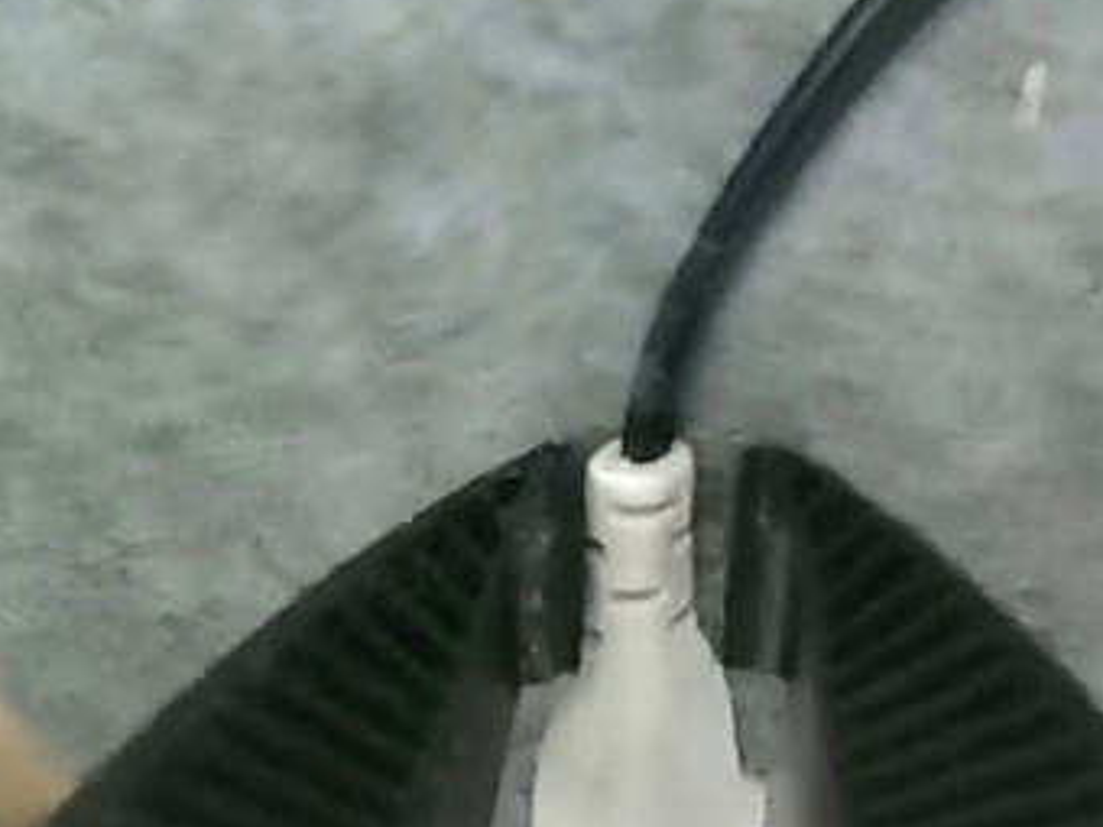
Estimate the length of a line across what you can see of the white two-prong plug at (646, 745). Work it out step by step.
True size ≈ 1.8 cm
Endpoints: (547, 725), (744, 765)
Size in the image = √((744 - 547)² + (765 - 725)²) = 201 px
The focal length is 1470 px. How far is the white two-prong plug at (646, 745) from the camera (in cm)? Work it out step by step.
Depth = focal length × true size / size in the image = 1470 × 1.8 / 201 = 13.2 cm
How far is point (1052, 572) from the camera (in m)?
0.13
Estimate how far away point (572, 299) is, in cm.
12.4
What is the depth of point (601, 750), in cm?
12.6
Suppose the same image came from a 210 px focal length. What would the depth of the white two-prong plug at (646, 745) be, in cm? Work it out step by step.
Depth = focal length × true size / size in the image = 210 × 1.8 / 201 = 1.9 cm
